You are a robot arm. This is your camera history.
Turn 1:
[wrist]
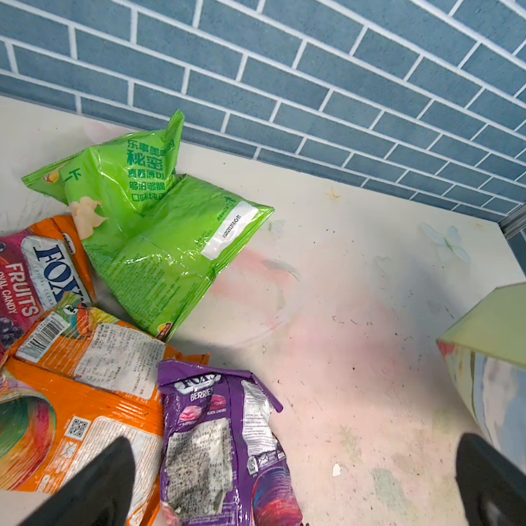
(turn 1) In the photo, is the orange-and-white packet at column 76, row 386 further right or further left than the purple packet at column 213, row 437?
left
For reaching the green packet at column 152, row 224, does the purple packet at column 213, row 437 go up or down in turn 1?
up
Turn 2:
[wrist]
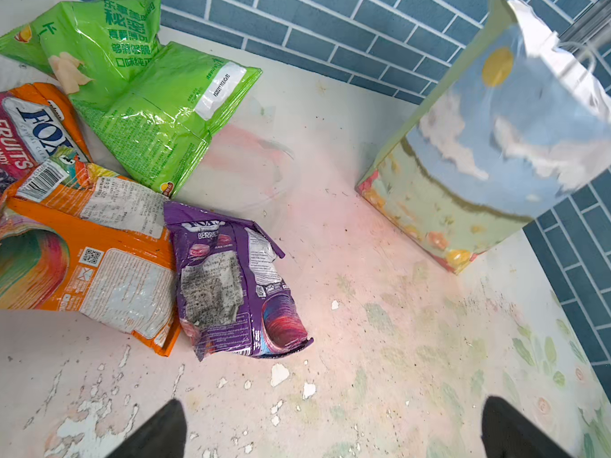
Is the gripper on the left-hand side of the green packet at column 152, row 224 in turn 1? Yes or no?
no
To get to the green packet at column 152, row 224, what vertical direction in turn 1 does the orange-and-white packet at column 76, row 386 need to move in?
up
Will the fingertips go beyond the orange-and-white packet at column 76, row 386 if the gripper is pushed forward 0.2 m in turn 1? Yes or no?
yes
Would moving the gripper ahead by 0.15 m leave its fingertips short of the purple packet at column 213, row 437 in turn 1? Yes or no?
no
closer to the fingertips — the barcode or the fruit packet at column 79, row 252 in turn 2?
the fruit packet
